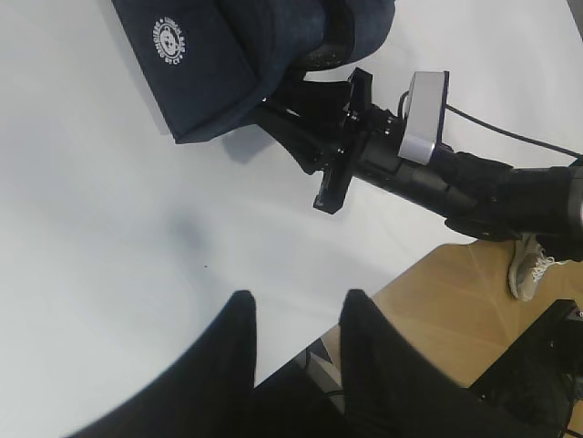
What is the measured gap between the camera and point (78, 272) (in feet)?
1.204

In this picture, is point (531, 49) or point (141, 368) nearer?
point (141, 368)

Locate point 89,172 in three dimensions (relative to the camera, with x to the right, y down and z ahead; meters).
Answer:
(-0.170, -0.026, 0.380)

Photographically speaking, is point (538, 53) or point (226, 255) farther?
point (538, 53)

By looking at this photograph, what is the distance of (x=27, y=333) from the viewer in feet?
1.133

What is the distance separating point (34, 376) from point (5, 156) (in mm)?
170

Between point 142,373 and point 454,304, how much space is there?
3.970 feet

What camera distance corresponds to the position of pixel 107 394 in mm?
366

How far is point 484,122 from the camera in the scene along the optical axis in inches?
22.38

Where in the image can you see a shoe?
[534, 264]

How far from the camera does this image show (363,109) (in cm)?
29.2

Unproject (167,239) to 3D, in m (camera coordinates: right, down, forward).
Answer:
(-0.112, 0.032, 0.405)

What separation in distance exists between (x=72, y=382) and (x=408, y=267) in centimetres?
37.2

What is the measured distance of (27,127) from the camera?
14.19 inches

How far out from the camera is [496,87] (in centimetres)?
58.8

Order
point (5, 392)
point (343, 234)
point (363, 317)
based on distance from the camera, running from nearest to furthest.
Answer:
point (363, 317), point (5, 392), point (343, 234)

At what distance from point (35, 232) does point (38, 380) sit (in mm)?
113

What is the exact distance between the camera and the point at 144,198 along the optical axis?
399 mm
